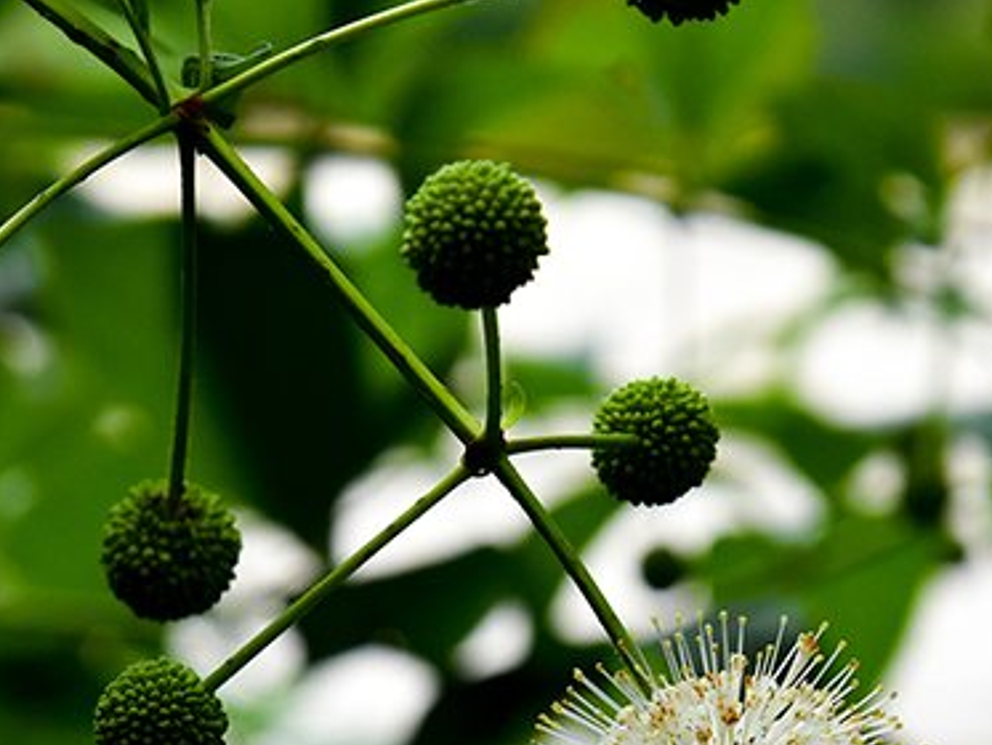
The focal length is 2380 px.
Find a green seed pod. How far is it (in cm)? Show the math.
Position in the image: (474, 235)
Edges: (453, 304), (496, 163)
Size in pixels = sqrt((496 - 453)^2 + (304 - 163)^2) = 147 px
Physical size: about 1.2 cm
Distance from the camera = focal length * physical size / size in pixels = 2380 * 1.2 / 147 = 19.4 cm
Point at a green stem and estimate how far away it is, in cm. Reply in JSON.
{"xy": [408, 14], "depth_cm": 19.2}
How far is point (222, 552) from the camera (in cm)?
21.6
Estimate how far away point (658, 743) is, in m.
0.225
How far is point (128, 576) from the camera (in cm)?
21.4
